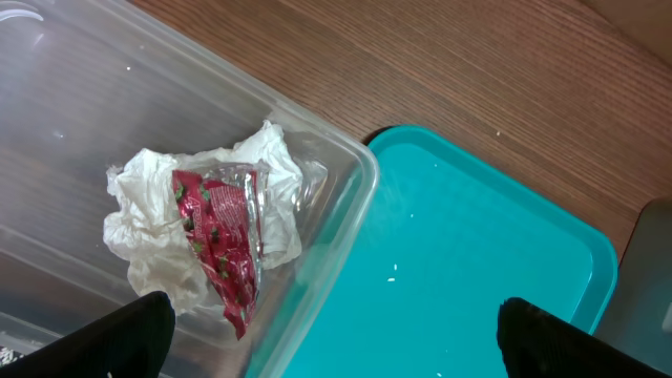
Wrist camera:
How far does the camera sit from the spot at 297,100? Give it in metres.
approximately 0.303 metres
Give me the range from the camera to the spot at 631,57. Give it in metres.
approximately 0.367 metres
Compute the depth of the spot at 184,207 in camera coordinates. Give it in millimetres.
approximately 248 millimetres
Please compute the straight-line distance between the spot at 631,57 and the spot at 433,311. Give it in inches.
approximately 13.7 inches
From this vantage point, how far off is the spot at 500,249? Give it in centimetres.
approximately 34.2 centimetres
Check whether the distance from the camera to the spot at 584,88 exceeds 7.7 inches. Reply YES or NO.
YES
